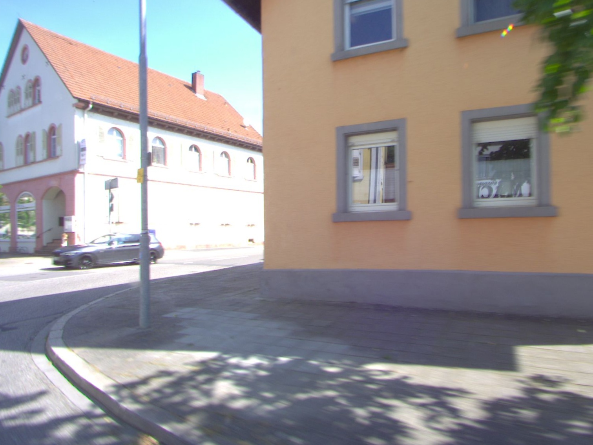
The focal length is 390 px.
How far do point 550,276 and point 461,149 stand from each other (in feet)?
7.47

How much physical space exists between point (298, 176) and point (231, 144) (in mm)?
25333

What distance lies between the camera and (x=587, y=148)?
5.19 metres

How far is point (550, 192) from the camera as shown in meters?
5.43

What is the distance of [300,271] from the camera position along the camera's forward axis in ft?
23.5

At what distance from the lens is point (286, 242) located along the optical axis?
290 inches

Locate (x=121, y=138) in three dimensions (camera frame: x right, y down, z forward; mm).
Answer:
(-10682, -4987, 24730)

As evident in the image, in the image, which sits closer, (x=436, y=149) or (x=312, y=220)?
(x=436, y=149)

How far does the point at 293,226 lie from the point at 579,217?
15.2 feet

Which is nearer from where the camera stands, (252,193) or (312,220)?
(312,220)

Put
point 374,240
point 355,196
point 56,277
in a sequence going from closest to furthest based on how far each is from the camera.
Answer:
point 374,240 < point 355,196 < point 56,277

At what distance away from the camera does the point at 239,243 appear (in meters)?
32.0

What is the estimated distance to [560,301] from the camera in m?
5.33

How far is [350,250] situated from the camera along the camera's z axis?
6809 mm

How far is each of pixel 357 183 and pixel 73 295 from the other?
6.98 m

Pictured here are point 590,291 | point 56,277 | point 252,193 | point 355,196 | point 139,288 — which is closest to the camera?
point 590,291

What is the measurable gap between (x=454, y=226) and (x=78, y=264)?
1473cm

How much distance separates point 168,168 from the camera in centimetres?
2696

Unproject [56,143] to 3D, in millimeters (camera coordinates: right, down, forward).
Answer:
(-14417, -4571, 24594)

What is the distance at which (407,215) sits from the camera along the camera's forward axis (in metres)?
6.30

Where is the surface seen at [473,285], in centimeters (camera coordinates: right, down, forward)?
(277, 95, 582)

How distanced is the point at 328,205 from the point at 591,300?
4285mm

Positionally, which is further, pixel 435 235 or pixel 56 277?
pixel 56 277
